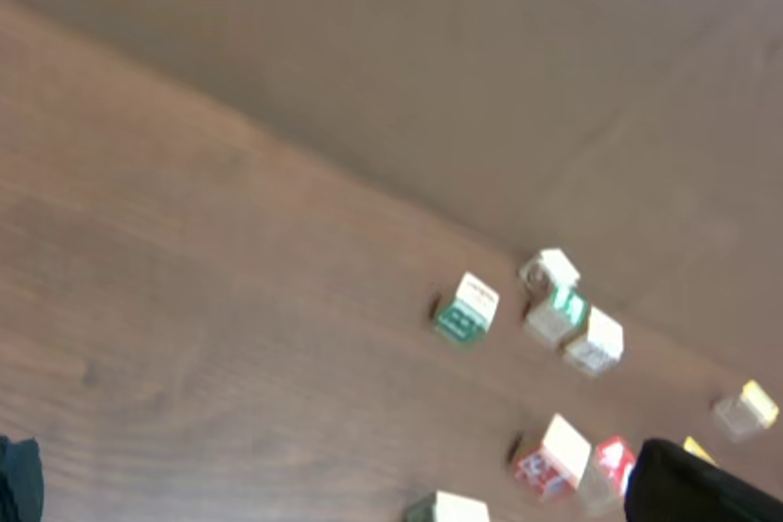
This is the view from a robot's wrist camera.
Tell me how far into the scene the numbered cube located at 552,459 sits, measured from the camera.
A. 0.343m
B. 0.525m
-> A
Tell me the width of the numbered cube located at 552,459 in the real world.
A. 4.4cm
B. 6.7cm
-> A
